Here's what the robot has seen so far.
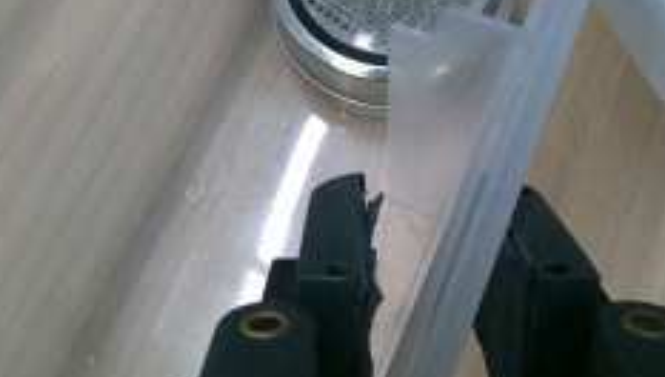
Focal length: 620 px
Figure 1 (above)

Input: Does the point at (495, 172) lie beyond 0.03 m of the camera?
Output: Yep.
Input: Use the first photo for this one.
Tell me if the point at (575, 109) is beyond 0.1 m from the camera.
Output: Yep.
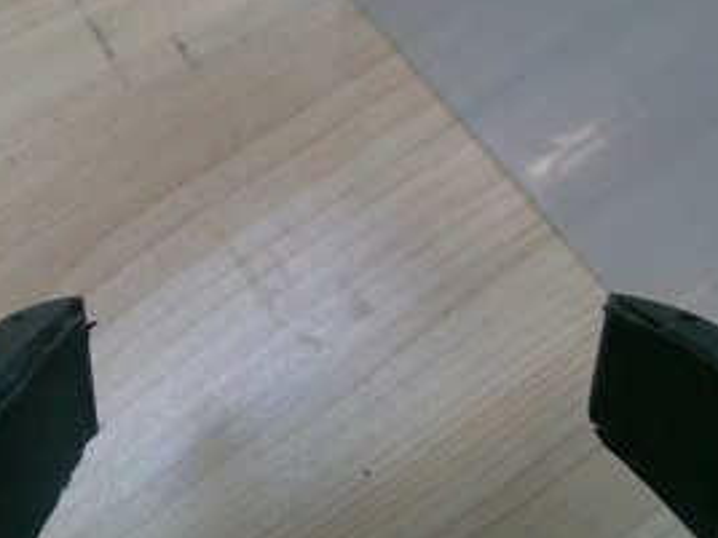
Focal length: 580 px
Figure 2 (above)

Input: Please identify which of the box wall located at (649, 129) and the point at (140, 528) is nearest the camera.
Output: The point at (140, 528).
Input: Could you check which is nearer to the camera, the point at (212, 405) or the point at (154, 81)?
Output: The point at (212, 405).
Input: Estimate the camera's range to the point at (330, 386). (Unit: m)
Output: Around 0.151 m.
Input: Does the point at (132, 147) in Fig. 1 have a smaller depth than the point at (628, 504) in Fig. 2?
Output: Nope.
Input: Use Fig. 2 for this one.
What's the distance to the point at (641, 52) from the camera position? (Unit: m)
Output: Around 0.191 m.
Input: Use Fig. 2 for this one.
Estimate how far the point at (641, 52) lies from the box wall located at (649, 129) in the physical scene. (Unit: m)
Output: Around 0.027 m.
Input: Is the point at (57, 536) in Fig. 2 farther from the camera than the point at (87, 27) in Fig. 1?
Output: Nope.
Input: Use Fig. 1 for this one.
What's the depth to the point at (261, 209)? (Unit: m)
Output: Around 0.177 m.
